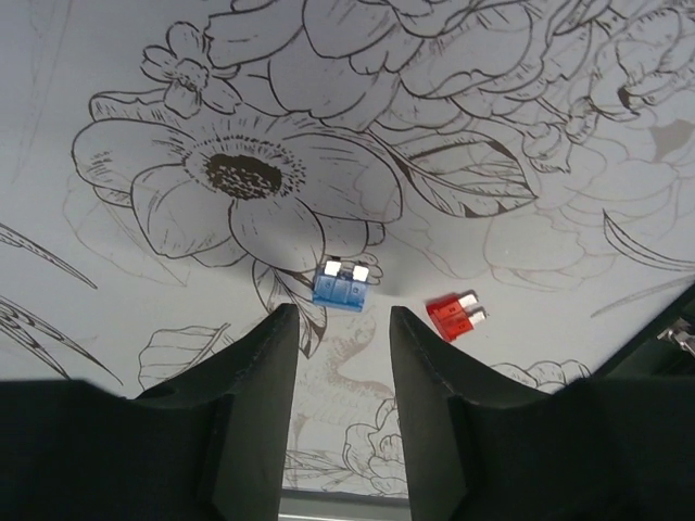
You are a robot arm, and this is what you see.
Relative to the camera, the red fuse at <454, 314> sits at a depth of 0.163m.
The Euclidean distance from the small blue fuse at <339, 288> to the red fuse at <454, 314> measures 0.046m.
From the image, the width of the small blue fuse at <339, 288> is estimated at 0.019m.
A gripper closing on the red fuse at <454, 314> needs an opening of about 0.018m.
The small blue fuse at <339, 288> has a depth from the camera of 0.156m.
